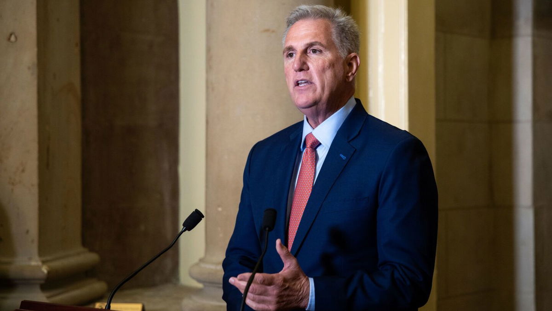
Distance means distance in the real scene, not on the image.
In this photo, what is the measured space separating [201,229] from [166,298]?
0.53 meters

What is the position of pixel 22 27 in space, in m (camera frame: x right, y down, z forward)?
(-1.28, -0.65, 3.24)

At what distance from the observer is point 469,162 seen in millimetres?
4031

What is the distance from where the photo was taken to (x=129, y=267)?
4.11 metres

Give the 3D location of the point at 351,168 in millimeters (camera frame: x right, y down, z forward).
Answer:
(237, 40, 2010)

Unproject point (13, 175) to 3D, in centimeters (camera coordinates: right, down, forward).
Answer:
(-132, 10, 323)

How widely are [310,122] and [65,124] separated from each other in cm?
178

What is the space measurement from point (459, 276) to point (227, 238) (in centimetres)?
153

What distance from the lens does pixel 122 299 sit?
12.7 ft

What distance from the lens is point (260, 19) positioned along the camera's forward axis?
327cm

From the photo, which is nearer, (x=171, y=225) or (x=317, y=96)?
(x=317, y=96)

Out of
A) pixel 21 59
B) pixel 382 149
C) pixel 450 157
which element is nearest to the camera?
pixel 382 149

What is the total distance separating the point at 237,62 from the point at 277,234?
1455 mm

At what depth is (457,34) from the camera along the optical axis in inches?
155

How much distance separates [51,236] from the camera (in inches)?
132

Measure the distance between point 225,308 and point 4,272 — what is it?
1.11 m

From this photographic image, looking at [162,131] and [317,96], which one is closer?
[317,96]

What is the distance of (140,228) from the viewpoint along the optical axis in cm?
418

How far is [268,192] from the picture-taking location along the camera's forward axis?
7.14ft

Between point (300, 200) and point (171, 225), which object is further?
point (171, 225)

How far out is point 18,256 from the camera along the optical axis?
10.6ft

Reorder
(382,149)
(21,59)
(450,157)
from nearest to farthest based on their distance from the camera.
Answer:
(382,149), (21,59), (450,157)

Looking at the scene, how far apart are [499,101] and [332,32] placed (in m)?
2.31
